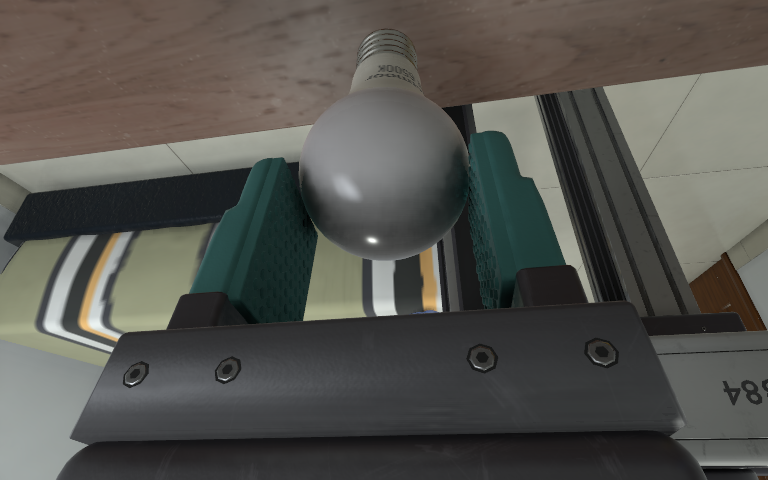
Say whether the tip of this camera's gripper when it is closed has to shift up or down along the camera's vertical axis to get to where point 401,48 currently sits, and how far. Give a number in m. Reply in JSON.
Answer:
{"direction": "up", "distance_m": 0.060}

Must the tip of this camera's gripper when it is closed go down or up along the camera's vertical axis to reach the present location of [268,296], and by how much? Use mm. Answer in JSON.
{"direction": "down", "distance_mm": 31}

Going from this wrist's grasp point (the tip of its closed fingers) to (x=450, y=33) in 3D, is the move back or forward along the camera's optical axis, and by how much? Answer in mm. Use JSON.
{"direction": "forward", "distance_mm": 151}

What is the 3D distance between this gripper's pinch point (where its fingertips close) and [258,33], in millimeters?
220

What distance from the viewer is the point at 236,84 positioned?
318mm

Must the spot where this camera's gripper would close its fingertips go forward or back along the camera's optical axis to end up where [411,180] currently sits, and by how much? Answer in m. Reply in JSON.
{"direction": "back", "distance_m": 0.023}

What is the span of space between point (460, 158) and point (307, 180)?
0.155 ft

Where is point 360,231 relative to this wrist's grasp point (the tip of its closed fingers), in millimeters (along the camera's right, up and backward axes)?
(-7, -14, 15)

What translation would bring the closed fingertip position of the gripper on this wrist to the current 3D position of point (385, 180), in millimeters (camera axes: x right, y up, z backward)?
(0, 0, 24)

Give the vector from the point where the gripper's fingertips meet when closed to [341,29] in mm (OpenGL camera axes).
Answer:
(-31, 135, -148)

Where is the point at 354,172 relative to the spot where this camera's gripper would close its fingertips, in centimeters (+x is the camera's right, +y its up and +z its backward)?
(-0.8, 0.2, 2.3)

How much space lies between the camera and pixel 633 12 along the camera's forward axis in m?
0.268

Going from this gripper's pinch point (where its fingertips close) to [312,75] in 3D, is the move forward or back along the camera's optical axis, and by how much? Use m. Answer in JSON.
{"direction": "forward", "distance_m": 0.180}

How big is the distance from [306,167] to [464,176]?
0.049m

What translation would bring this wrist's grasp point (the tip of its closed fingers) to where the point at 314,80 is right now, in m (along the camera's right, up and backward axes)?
(-0.057, 0.113, -0.184)

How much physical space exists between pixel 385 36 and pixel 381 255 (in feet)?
0.305

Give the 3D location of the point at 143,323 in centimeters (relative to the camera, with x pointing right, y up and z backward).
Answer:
(-77.6, -26.9, -124.5)

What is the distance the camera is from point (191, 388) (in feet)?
0.216

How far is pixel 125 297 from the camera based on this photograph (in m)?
1.271

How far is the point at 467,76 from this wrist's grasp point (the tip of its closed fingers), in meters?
0.226
